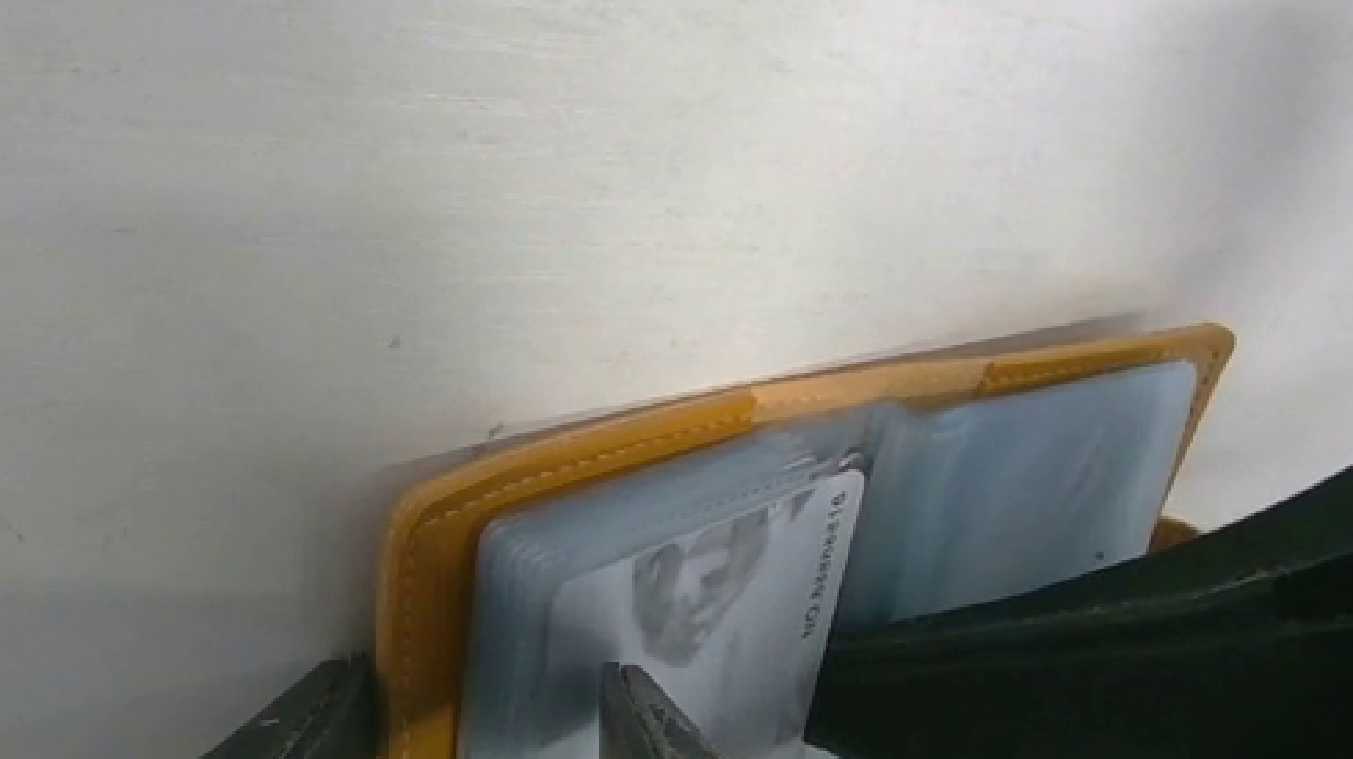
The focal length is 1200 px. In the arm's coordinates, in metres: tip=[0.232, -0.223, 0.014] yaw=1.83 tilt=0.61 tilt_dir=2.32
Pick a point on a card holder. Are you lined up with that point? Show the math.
Card holder: pixel (561, 459)
Where the gripper would land if it went straight down: (486, 682)
Error right in the image: about 0.015 m
Error up in the image: about 0.024 m
Image right, in the arm's axes = (cos(yaw), sin(yaw)) = (cos(1.83), sin(1.83)) = (-0.256, 0.967)
Image up, in the arm's axes = (-sin(yaw), cos(yaw)) = (-0.967, -0.256)
Move = error right * image right + error up * image up = 0.015 * (-0.256, 0.967) + 0.024 * (-0.967, -0.256) = (-0.027, 0.008) m
Goal = tip + move = (0.232, -0.223) + (-0.027, 0.008) = (0.205, -0.215) m
Length of the move = sqrt((-0.027)^2 + 0.008^2) = 0.028 m
Lined up (within 0.02 m)? 0.028 >= 0.02, so no
